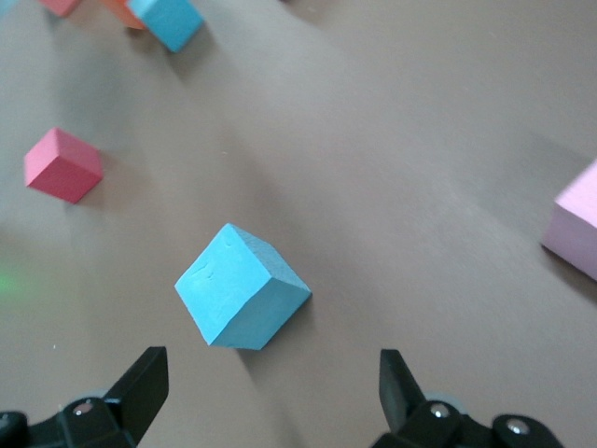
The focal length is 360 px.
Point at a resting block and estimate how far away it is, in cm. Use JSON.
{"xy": [239, 291], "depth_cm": 23.3}
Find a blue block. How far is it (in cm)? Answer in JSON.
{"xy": [173, 19], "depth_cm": 46.3}
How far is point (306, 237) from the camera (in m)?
0.296
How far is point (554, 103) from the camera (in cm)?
24.2
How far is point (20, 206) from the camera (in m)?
0.550
